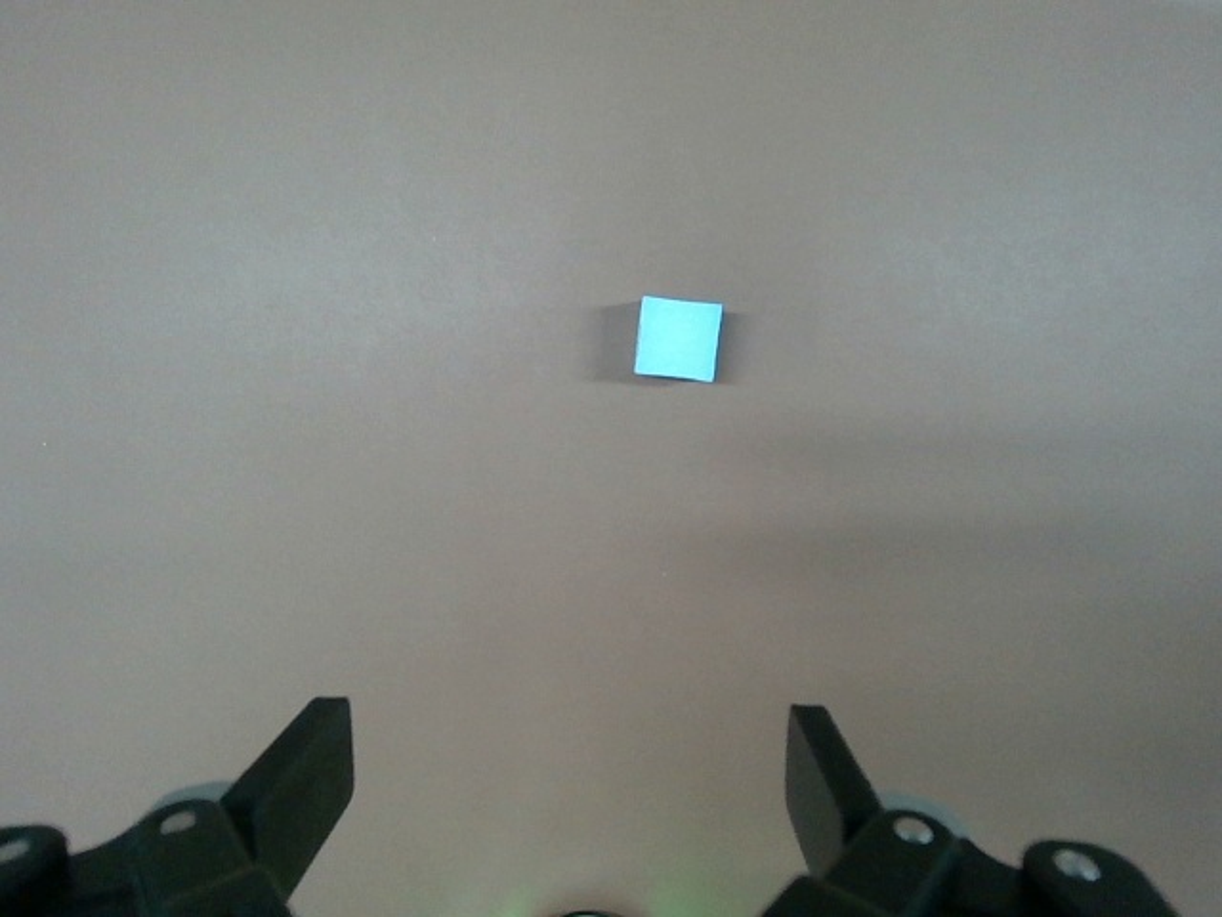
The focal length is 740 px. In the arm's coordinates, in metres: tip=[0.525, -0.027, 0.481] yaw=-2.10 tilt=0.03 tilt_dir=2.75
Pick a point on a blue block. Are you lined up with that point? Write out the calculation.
Blue block: at (676, 335)
Spot straight below the gripper: (603, 472)
Gap right in the image: about 0.060 m
Gap up in the image: about 0.113 m
Image right, in the arm's axes = (cos(yaw), sin(yaw)) = (cos(-2.10), sin(-2.10)) = (-0.505, -0.863)
Image up, in the arm's axes = (-sin(yaw), cos(yaw)) = (0.863, -0.505)
Move = gap right * image right + gap up * image up = 0.060 * (-0.505, -0.863) + 0.113 * (0.863, -0.505) = (0.067, -0.109) m
New position = tip + move = (0.525, -0.027) + (0.067, -0.109) = (0.592, -0.136) m
Length of the move = sqrt(0.067^2 + (-0.109)^2) = 0.128 m
Lined up (within 0.02 m)? 0.128 >= 0.02, so no
